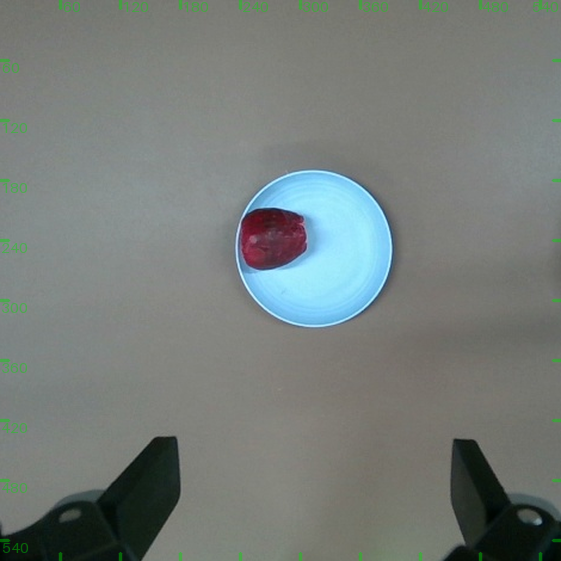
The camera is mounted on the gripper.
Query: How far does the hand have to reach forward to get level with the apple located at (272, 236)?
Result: ~39 centimetres
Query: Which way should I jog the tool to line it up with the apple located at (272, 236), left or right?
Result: Left
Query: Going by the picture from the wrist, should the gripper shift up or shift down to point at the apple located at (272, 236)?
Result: Up
